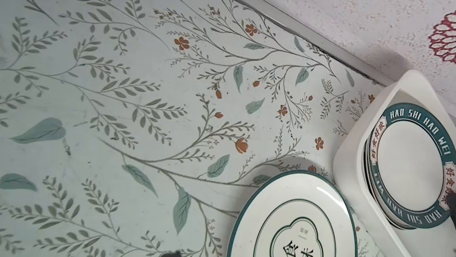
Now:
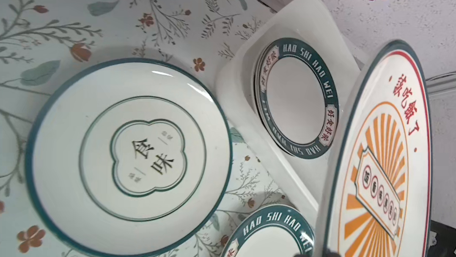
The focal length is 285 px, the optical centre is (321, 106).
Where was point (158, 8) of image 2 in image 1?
[290, 99]
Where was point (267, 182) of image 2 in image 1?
[375, 252]
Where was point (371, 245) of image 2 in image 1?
out of view
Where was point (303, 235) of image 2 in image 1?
out of view
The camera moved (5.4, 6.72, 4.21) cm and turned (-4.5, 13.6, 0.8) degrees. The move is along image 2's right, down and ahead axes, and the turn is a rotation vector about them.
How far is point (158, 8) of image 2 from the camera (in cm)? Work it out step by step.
Match in image 1: (290, 99)
Lens distortion: small, but non-square pixels can throw off triangulation
Depth ≈ 33.0 cm
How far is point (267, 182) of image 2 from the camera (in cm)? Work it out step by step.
Match in image 1: (375, 252)
Lens distortion: small, but non-square pixels can throw off triangulation
Depth ≈ 40.5 cm
